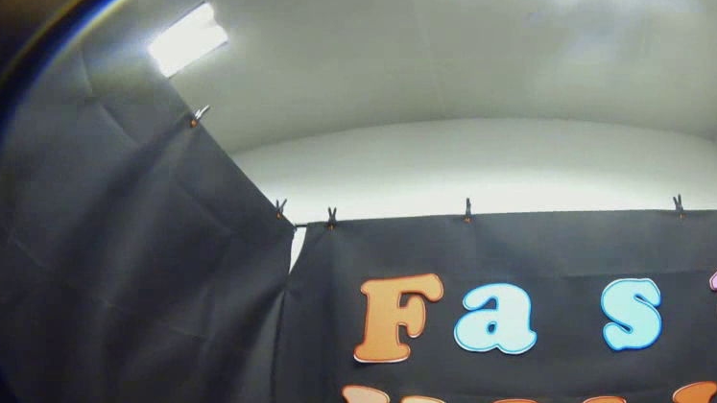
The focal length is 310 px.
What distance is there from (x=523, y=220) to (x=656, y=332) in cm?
56.0

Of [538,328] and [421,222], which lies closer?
[538,328]

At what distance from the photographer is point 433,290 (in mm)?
786

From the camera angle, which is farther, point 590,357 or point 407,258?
point 407,258

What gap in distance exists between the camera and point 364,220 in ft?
3.45

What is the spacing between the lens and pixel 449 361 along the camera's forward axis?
64.9 centimetres

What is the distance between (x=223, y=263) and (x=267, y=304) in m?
0.20

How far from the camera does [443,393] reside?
599 millimetres

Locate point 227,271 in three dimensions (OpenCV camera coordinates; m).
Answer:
(-0.393, 0.203, 0.819)

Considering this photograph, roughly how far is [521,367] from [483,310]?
0.668ft

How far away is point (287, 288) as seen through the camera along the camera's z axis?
959 millimetres

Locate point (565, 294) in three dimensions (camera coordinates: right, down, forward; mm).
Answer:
(537, 265, 633)

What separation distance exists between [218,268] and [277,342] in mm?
303

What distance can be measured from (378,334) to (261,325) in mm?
361

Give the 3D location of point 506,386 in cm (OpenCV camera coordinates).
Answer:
(33.5, 50.4, 54.8)

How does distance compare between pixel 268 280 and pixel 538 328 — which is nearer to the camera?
pixel 538 328

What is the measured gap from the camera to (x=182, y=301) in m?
0.65

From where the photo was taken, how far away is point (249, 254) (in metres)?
0.91

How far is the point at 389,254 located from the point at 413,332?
28.4cm

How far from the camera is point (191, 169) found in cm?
79.8

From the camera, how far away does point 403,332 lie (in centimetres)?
74.7
